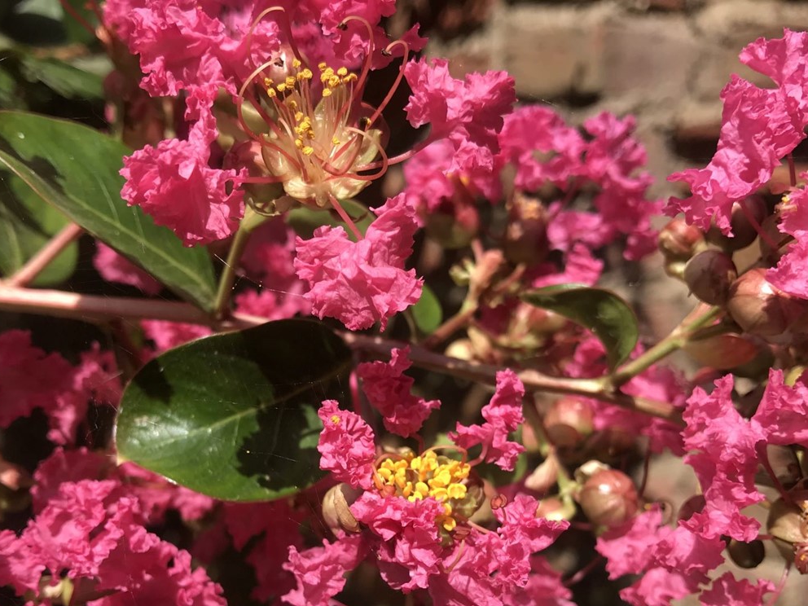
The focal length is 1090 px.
<question>What's the distance from my viewpoint to the ruffled flower cluster located at (434, 539) in cm? Return JSON.</question>
<answer>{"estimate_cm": 13.8}</answer>
<question>In the real world, how wide is the cluster of buds located at (739, 289) in cm? Return JSON.</question>
<answer>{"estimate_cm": 1.9}</answer>
<question>Set the gripper width for the crinkled pink petal located at (362, 269): how wide is it in cm? Return JSON.</question>
<answer>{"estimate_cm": 1.6}</answer>
<question>How long is the yellow stamen cluster located at (428, 483), as best you can tell in cm? Return JSON.</question>
<answer>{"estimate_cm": 1.4}</answer>
